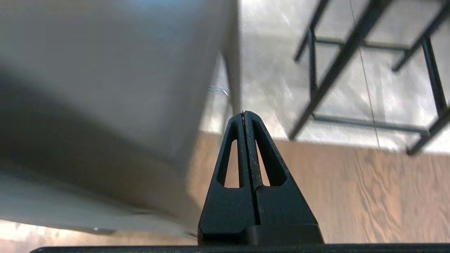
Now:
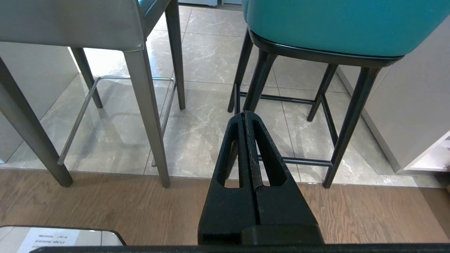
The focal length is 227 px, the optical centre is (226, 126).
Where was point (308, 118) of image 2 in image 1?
[394, 68]
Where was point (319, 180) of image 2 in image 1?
[402, 147]
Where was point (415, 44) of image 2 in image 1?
out of view
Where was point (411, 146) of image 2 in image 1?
out of view
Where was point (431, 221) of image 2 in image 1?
out of view
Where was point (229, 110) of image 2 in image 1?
[295, 58]
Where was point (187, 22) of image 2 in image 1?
out of view
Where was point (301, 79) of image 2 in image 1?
[389, 14]
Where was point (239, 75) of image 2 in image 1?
[316, 16]
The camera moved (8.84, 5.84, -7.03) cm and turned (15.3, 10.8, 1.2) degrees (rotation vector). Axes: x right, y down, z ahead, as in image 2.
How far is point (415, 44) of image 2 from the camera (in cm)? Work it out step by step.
Match in image 1: out of view, so can't triangulate
Estimated depth ~ 46.3 cm
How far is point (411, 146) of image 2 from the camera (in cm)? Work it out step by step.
Match in image 1: out of view, so can't triangulate
Estimated depth ~ 81.6 cm
